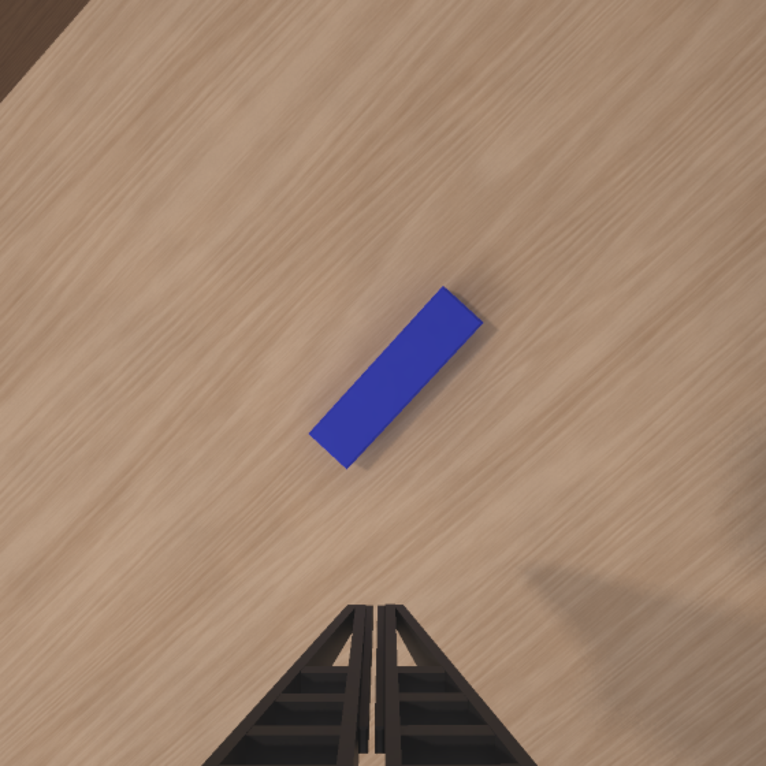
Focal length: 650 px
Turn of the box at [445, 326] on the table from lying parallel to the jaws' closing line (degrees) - 47°
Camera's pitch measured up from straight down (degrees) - 7°
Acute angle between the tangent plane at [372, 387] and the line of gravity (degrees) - 90°
